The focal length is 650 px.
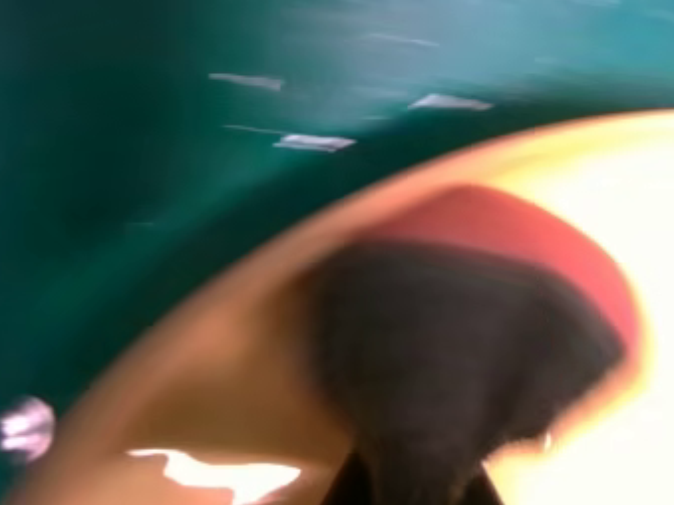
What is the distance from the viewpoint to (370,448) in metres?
0.087

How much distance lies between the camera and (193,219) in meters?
0.089

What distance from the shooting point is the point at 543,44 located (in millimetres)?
86

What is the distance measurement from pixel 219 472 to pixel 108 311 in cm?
3.0

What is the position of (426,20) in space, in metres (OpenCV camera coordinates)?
(0.012, -0.030, 0.083)

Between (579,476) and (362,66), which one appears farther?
(579,476)

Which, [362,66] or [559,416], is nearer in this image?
[362,66]

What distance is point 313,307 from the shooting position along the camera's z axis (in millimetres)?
95

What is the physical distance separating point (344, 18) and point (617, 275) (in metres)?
0.059

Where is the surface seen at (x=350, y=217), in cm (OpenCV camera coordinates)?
(0.2, -0.5, 9.2)

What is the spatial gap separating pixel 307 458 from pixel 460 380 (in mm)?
26

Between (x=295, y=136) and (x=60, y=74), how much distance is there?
2.9cm

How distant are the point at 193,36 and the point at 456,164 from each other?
1.53 inches

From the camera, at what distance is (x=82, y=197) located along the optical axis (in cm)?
8.6

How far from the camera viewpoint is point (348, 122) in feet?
0.286

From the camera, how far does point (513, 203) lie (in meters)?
0.095

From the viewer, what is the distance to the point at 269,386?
0.320ft

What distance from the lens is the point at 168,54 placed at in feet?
0.265

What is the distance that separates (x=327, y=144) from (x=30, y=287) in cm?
4.3

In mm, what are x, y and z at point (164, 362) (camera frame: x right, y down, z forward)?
(-24, 16, 95)
